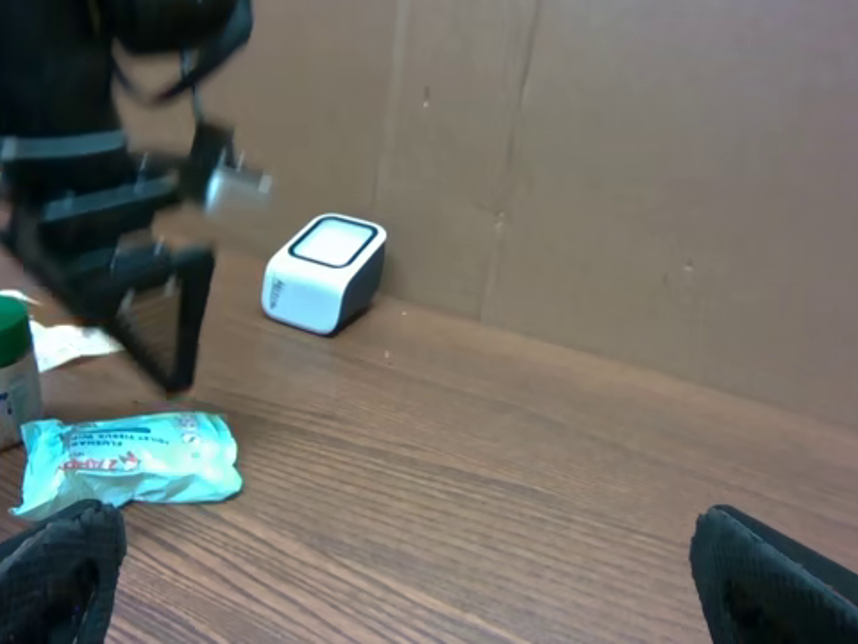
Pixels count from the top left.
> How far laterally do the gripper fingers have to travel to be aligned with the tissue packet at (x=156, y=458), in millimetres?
left 158mm
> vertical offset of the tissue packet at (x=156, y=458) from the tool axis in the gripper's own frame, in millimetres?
down 147mm
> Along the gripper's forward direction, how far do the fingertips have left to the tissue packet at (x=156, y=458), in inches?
8.1in
